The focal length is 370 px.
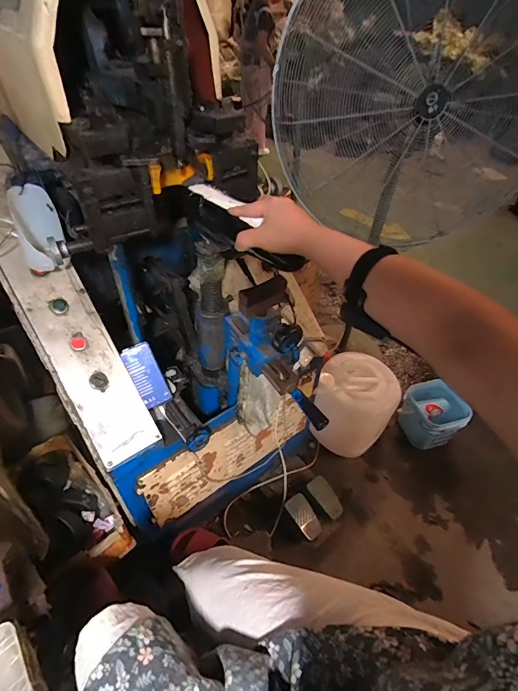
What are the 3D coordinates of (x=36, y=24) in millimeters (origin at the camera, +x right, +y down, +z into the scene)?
(-308, -444, 506)

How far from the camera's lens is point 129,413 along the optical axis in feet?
2.656

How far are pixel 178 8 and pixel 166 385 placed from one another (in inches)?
27.87

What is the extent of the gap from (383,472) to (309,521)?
17.02 inches

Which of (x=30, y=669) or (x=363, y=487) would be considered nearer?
(x=30, y=669)

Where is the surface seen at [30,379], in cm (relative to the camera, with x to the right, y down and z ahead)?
(-88.9, 13.1, 144.5)

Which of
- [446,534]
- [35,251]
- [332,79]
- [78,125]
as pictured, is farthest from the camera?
[446,534]

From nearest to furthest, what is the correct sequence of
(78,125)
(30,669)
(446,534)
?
(30,669), (78,125), (446,534)

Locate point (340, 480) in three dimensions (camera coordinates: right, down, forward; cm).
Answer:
(31.9, 52.4, 143.9)

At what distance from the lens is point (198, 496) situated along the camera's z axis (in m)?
1.070

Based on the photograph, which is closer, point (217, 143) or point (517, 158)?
point (217, 143)

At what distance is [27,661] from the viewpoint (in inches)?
18.51

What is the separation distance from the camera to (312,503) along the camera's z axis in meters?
1.270

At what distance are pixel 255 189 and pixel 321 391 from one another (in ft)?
2.659

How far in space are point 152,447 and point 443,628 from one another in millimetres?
609

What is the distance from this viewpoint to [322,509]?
1268 millimetres

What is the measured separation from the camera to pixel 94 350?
2.650ft

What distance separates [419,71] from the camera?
0.802 metres

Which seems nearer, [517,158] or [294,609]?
[294,609]

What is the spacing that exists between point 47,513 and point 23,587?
0.227 m

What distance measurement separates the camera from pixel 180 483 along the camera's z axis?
960 millimetres

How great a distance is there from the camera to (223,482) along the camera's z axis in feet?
3.692

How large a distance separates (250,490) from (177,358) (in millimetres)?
559
